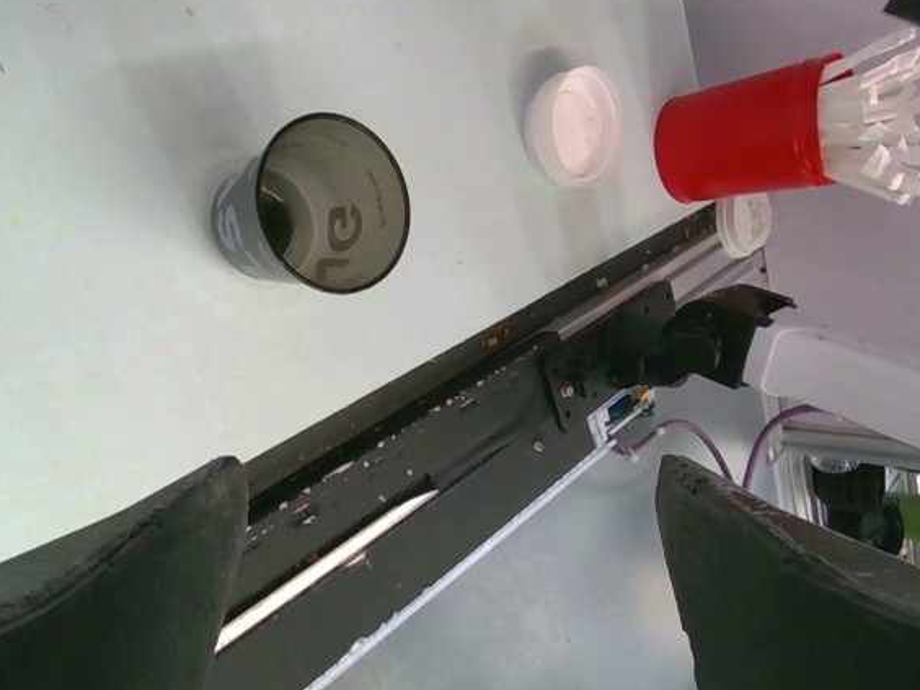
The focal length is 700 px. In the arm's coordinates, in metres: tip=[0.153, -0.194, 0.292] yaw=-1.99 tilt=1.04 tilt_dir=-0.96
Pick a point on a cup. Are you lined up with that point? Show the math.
Cup: at (312, 206)
Spot straight below the gripper: (94, 399)
Gap right in the image ≈ 0.121 m
Gap up in the image ≈ 0.113 m
Image right, in the arm's axes = (cos(yaw), sin(yaw)) = (cos(-1.99), sin(-1.99)) = (-0.407, -0.913)
Image up, in the arm's axes = (-sin(yaw), cos(yaw)) = (0.913, -0.407)
Move = gap right · image right + gap up · image up = 0.121 · (-0.407, -0.913) + 0.113 · (0.913, -0.407) = (0.054, -0.156) m
Goal = tip + move = (0.153, -0.194) + (0.054, -0.156) = (0.207, -0.350) m
Length of the move = √(0.054² + (-0.156)²) = 0.165 m
Lined up (within 0.02 m)? 0.165 ≥ 0.02, so no
